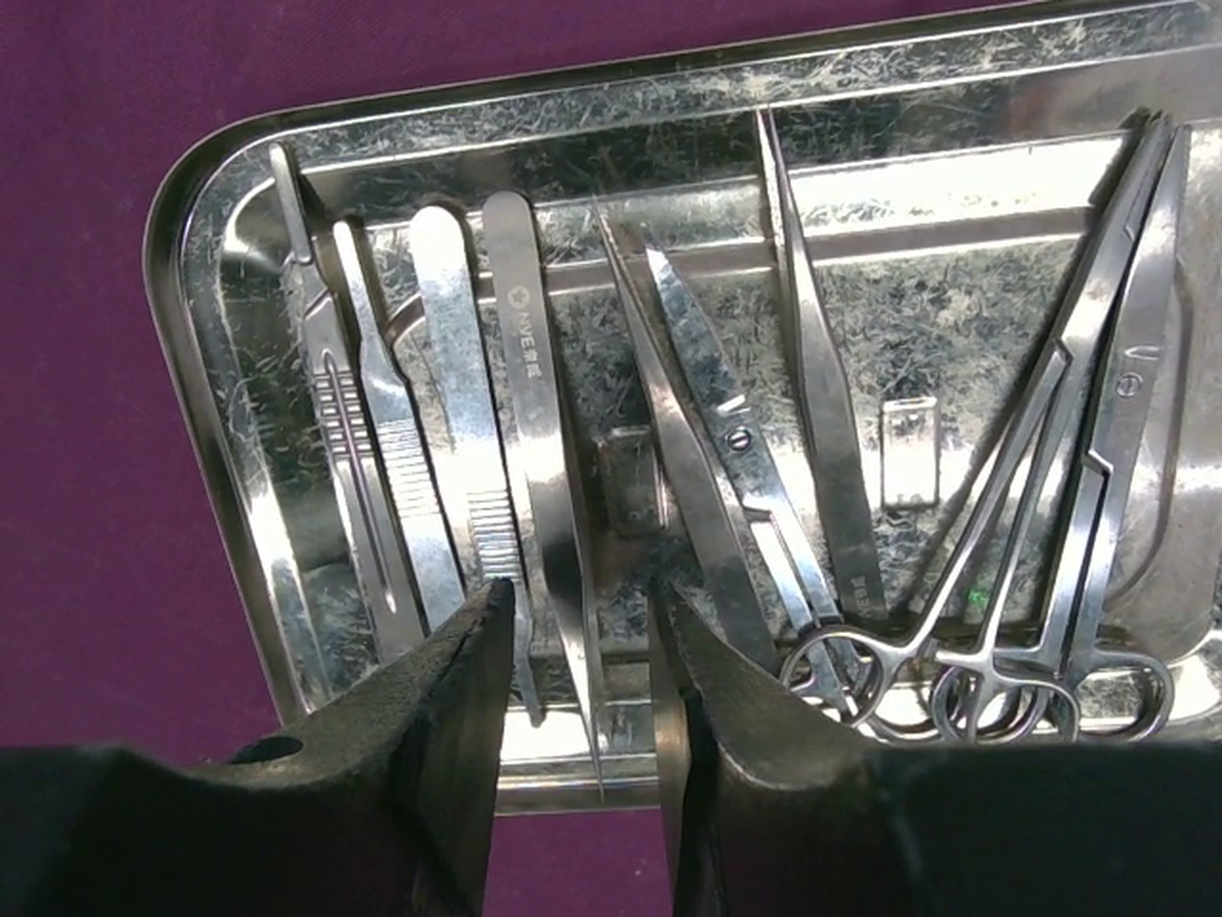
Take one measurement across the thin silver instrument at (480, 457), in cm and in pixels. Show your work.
Actual size ~ 12.3 cm
Edge pixels: (430, 206), (533, 721)
Apparent size = sqrt((533 - 430)**2 + (721 - 206)**2) = 525 px
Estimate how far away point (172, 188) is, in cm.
15.0
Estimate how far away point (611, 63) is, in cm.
14.0
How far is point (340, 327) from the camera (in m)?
0.16
